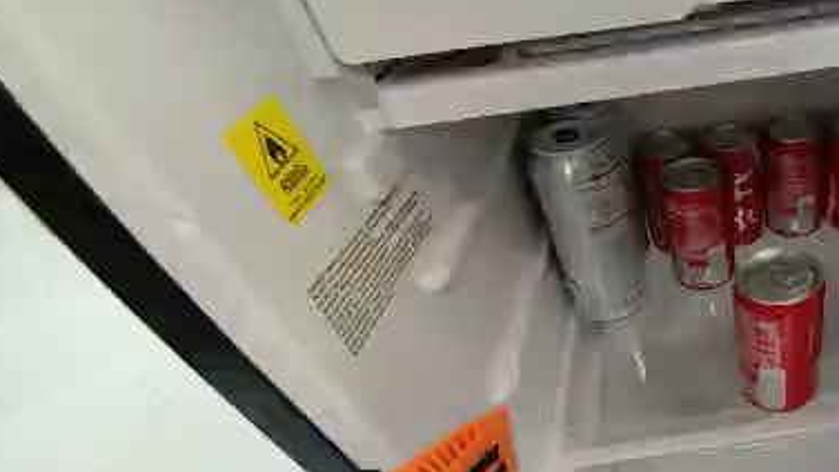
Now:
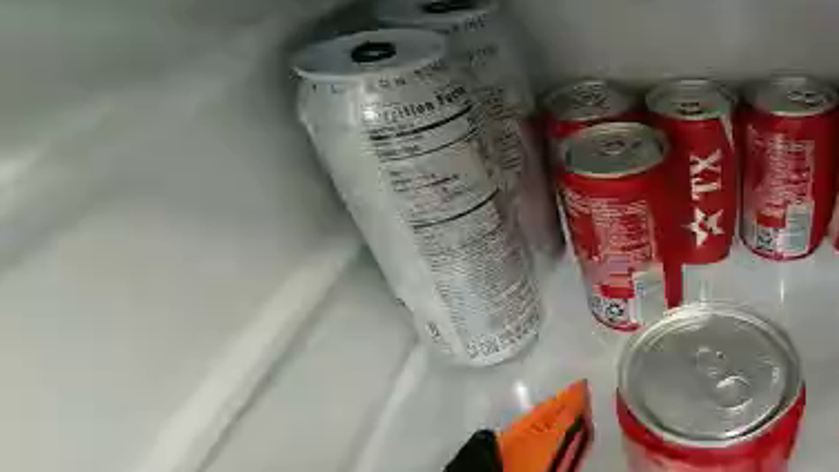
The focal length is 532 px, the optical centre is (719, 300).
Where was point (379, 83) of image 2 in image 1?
[581, 154]
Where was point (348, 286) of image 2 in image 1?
[548, 270]
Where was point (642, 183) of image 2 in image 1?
[711, 194]
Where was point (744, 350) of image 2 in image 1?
[793, 266]
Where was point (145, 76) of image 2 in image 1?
[487, 164]
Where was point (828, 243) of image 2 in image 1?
[827, 222]
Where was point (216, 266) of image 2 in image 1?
[512, 257]
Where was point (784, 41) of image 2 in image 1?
[784, 93]
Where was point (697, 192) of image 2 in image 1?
[739, 196]
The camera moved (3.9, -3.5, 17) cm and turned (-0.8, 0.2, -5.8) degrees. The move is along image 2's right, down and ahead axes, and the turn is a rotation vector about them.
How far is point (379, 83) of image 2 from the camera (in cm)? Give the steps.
In image 1: (581, 154)
Lens distortion: small
With the camera's turn undone = (581, 154) rotated by (0.8, -0.2, 5.8) degrees = (594, 132)
Parallax in x = 594 − 379 = 215 px
Pixels from centre = 594 − 719 = -125 px
Depth = (focal length × move right − pixels from centre × move ahead) ÷ parallax = (532 × 3.9 − (-125) × 17) ÷ 215 = (2074.8 − (-2125)) ÷ 215 = 4199.8 ÷ 215 = 19.5 cm
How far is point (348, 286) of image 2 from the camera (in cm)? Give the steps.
In image 1: (548, 270)
Lens distortion: small
With the camera's turn undone = (548, 270) rotated by (0.8, -0.2, 5.8) degrees = (550, 245)
Parallax in x = 550 − 348 = 202 px
Pixels from centre = 550 − 719 = -169 px
Depth = (focal length × move right − pixels from centre × move ahead) ÷ parallax = (532 × 3.9 − (-169) × 17) ÷ 202 = (2074.8 − (-2873)) ÷ 202 = 4947.8 ÷ 202 = 24.5 cm
